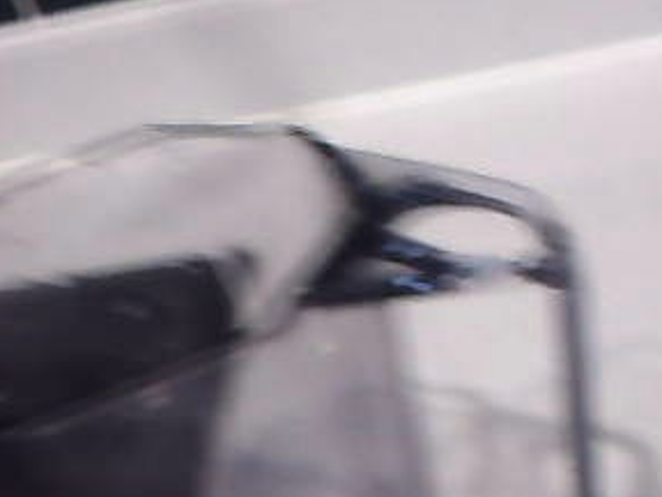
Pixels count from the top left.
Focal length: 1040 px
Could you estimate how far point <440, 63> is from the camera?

17.0 in.

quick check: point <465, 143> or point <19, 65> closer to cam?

Point <465, 143>.

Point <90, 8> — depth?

17.7 in.

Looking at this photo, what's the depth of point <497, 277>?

11.9 in.

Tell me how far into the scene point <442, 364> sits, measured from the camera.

11.1 in.

